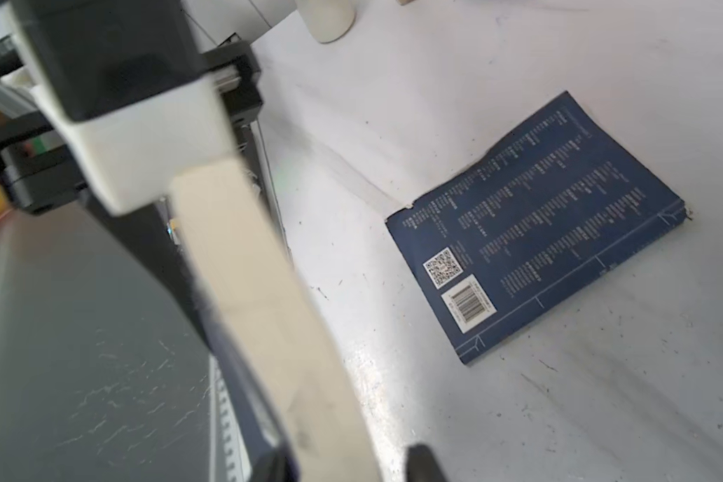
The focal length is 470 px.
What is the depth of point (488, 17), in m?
0.50
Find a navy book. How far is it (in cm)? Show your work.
Location: (558, 206)
Edge pixels: (422, 289), (629, 153)
Size in the image = sqrt((629 - 422)^2 + (289 - 153)^2) = 248 px
Real size ≈ 18.3 cm
Distance = focal length * real size / size in the image = 470 * 18.3 / 248 = 34.7 cm
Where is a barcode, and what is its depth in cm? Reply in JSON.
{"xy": [442, 267], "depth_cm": 38.4}
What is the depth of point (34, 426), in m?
0.54
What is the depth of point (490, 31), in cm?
48.5
